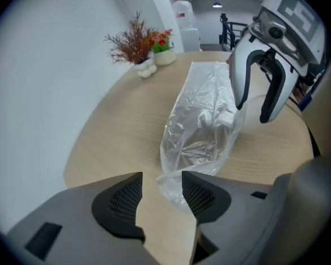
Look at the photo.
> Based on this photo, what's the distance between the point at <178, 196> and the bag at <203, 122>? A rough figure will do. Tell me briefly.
Measured in 3D, the distance from the point at <178, 196> to the bag at <203, 122> is 17 cm.
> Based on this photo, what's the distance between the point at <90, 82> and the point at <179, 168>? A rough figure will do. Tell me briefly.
Measured in 3D, the distance from the point at <90, 82> to the point at <179, 168> is 67 cm.
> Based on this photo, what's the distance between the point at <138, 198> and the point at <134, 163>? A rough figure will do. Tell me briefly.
Measured in 3D, the distance from the point at <138, 198> to the point at <134, 163> is 13 cm.
